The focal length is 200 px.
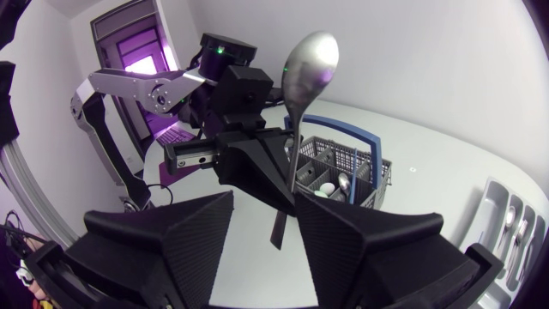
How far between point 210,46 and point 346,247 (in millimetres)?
245

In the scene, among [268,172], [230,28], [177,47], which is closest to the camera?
[268,172]

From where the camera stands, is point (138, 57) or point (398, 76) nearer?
point (398, 76)

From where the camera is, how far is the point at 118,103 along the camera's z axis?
7.191 ft

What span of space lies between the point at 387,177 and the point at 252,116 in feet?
0.91

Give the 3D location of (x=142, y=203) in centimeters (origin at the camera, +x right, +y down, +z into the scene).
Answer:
(-31.4, 15.0, 40.7)

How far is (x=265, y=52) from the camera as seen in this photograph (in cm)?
127.8

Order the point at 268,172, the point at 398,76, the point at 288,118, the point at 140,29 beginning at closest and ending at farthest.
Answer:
the point at 268,172 → the point at 288,118 → the point at 398,76 → the point at 140,29

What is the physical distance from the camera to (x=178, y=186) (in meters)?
0.66

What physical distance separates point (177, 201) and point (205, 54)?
0.53 m

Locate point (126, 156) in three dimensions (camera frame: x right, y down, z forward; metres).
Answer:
(-2.104, 0.180, 2.382)

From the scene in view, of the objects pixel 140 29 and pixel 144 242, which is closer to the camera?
pixel 144 242

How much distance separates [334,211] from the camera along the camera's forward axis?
0.06 metres

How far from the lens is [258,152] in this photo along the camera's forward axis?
0.554ft

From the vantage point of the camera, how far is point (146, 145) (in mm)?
4074

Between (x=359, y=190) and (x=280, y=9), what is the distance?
3.429 feet

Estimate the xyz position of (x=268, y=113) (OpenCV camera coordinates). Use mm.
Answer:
(12, -168, 1050)

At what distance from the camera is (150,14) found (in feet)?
6.26

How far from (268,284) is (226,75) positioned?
1.152 feet

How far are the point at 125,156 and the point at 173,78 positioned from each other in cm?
293.0

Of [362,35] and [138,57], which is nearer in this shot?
[362,35]

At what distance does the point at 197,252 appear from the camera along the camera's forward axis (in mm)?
61

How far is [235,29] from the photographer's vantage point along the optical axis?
1461mm
